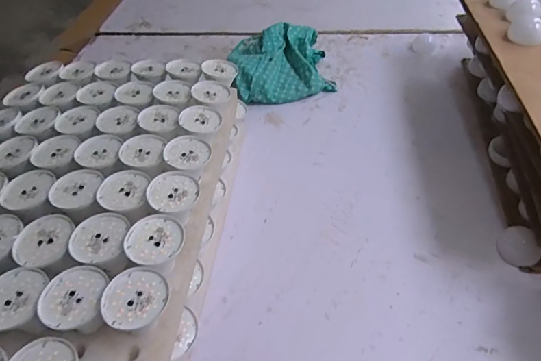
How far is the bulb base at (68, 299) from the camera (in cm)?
43.6
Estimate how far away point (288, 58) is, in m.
1.004
